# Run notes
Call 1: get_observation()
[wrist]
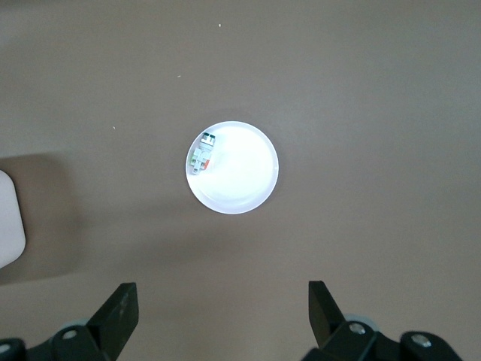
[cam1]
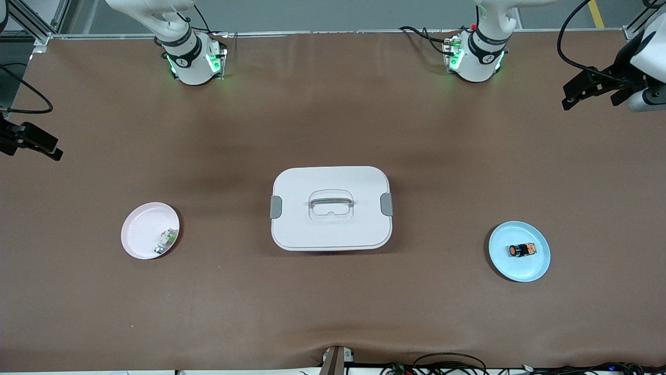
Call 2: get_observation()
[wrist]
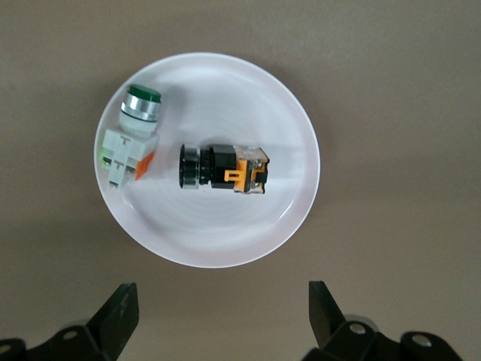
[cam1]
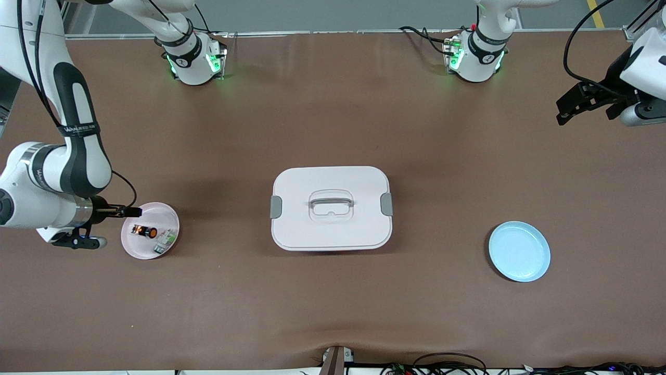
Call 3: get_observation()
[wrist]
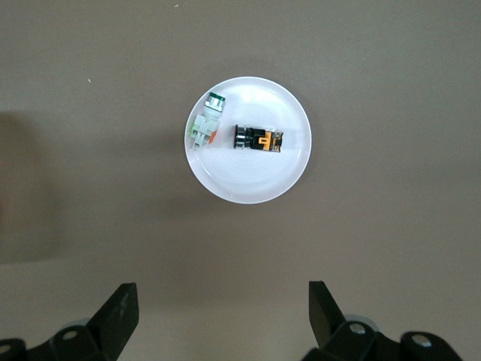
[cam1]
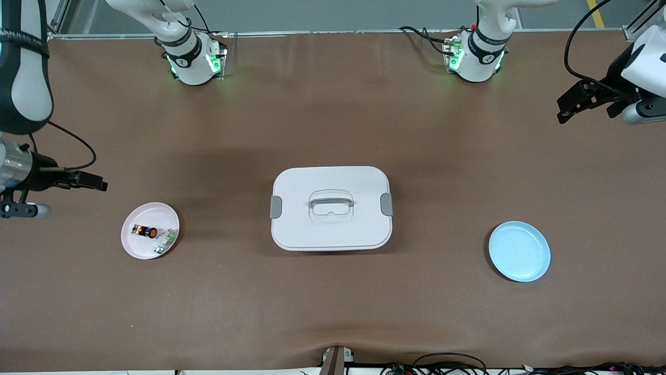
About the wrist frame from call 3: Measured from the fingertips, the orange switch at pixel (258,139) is 265 mm away.
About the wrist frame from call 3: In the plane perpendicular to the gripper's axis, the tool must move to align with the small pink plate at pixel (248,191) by 23 mm right and 11 mm up.
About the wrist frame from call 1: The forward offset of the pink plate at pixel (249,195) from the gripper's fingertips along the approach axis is 436 mm.
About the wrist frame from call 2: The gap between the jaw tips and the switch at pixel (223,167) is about 87 mm.
